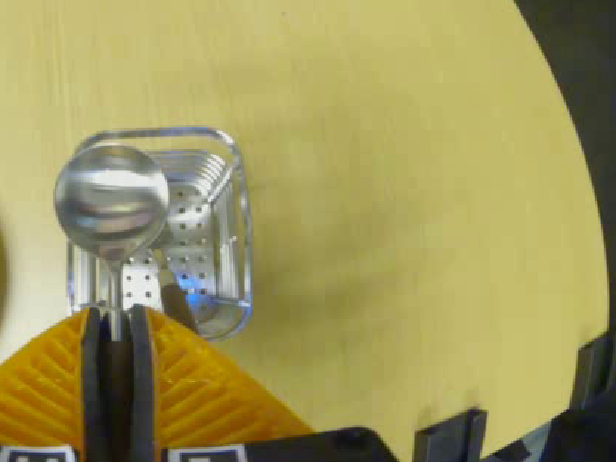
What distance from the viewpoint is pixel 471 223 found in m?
0.342

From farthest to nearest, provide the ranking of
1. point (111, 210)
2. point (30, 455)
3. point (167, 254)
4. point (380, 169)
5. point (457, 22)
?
point (457, 22) > point (380, 169) > point (167, 254) > point (111, 210) > point (30, 455)

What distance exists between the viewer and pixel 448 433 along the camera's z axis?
0.307 m

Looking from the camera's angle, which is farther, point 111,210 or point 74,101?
point 74,101

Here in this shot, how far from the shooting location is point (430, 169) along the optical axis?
0.339m

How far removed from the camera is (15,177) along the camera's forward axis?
0.259 meters

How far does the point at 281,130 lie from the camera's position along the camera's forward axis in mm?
313

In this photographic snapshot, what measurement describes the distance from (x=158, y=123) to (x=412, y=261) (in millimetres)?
199

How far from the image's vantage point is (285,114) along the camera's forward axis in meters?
0.316

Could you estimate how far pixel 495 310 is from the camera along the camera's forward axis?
33.8 cm

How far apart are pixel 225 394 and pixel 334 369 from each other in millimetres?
204

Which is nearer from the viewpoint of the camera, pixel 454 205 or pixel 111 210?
pixel 111 210

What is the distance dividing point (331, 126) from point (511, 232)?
6.67 inches

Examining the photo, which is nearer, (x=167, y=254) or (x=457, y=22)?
(x=167, y=254)

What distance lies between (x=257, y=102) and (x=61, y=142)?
13.4 centimetres

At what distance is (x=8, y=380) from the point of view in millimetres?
94

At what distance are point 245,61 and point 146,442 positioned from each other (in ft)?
0.967

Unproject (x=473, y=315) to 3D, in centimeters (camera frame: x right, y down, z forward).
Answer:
(12.3, 7.2, 33.2)

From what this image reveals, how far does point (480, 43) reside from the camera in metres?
0.379

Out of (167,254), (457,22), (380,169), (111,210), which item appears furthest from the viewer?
(457,22)

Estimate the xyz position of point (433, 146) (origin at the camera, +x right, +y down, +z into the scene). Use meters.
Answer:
(0.094, -0.064, 0.344)

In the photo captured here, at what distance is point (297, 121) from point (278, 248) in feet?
0.318

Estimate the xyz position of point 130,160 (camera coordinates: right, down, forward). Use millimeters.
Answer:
(-63, -29, 162)
